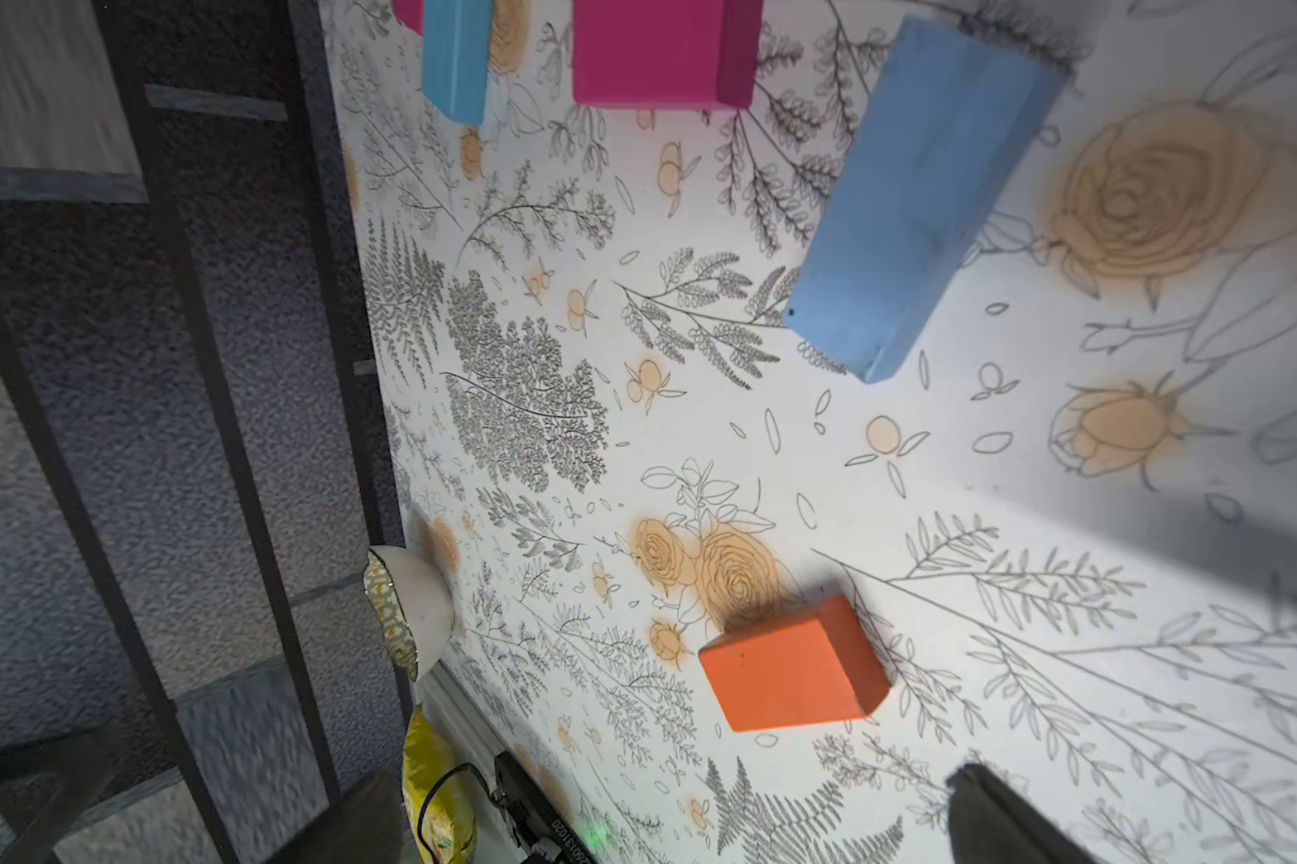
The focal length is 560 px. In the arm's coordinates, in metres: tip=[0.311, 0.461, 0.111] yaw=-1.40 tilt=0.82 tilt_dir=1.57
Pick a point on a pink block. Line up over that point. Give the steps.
Pink block: at (664, 37)
Going straight down, the gripper lands at: (908, 603)
Gap right in the picture ≈ -0.075 m
Gap up in the picture ≈ 0.133 m
Picture right, in the arm's axes = (cos(yaw), sin(yaw)) = (cos(-1.40), sin(-1.40)) = (0.170, -0.985)
Picture up, in the arm's axes = (-sin(yaw), cos(yaw)) = (0.985, 0.170)
Move = gap right · picture right + gap up · picture up = -0.075 · (0.170, -0.985) + 0.133 · (0.985, 0.170) = (0.118, 0.096) m
New position = tip + move = (0.311, 0.461) + (0.118, 0.096) = (0.429, 0.557) m
Length of the move = √(0.118² + 0.096²) = 0.152 m
Already lined up (within 0.02 m)? 0.152 ≥ 0.02, so no
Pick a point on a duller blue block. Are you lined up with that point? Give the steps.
Duller blue block: at (962, 99)
Going straight down, the gripper lands at: (908, 603)
Gap right in the picture ≈ 0.002 m
Gap up in the picture ≈ 0.108 m
Picture right, in the arm's axes = (cos(yaw), sin(yaw)) = (cos(-1.40), sin(-1.40)) = (0.170, -0.985)
Picture up, in the arm's axes = (-sin(yaw), cos(yaw)) = (0.985, 0.170)
Move = gap right · picture right + gap up · picture up = 0.002 · (0.170, -0.985) + 0.108 · (0.985, 0.170) = (0.107, 0.016) m
New position = tip + move = (0.311, 0.461) + (0.107, 0.016) = (0.418, 0.477) m
Length of the move = √(0.107² + 0.016²) = 0.108 m
Lined up (within 0.02 m)? 0.108 ≥ 0.02, so no
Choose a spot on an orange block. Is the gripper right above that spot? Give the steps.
Orange block: at (796, 669)
Going straight down, the gripper lands at: (908, 603)
Gap right in the picture ≈ -0.024 m
Gap up in the picture ≈ -0.026 m
Picture right, in the arm's axes = (cos(yaw), sin(yaw)) = (cos(-1.40), sin(-1.40)) = (0.170, -0.985)
Picture up, in the arm's axes = (-sin(yaw), cos(yaw)) = (0.985, 0.170)
Move = gap right · picture right + gap up · picture up = -0.024 · (0.170, -0.985) + (-0.026) · (0.985, 0.170) = (-0.030, 0.019) m
New position = tip + move = (0.311, 0.461) + (-0.030, 0.019) = (0.281, 0.480) m
Length of the move = √((-0.030)² + 0.019²) = 0.036 m
Lined up (within 0.02 m)? 0.036 ≥ 0.02, so no
